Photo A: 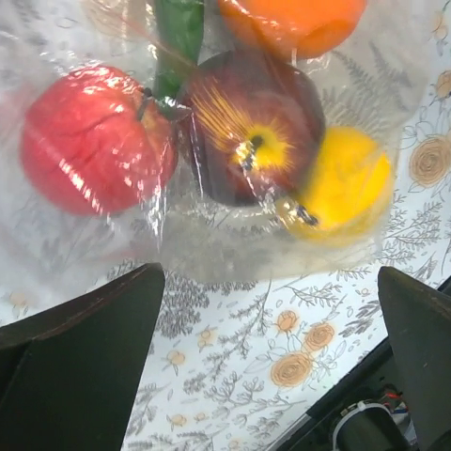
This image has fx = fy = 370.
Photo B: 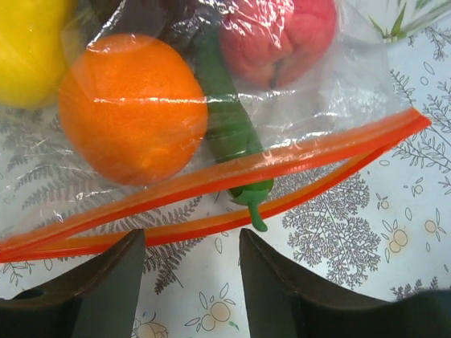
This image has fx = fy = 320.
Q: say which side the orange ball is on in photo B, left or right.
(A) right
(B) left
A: B
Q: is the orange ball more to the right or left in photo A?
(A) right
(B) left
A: A
